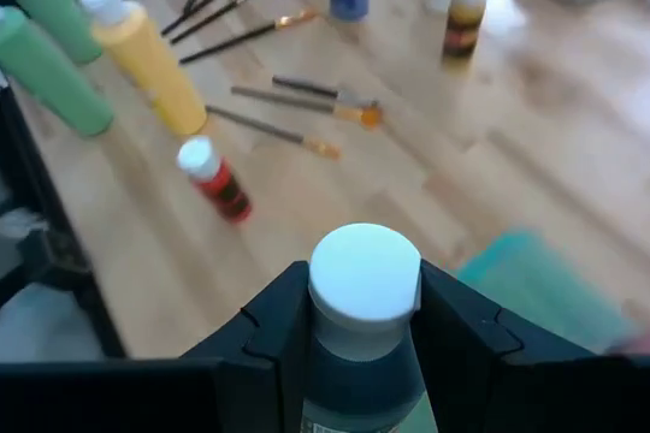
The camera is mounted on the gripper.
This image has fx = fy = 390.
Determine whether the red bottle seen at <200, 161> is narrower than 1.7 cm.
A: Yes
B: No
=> B
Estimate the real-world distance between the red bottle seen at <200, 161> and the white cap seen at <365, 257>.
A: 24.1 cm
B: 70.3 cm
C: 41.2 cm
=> A
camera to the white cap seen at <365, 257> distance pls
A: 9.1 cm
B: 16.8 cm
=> A
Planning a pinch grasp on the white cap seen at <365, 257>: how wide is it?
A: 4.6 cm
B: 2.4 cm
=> B
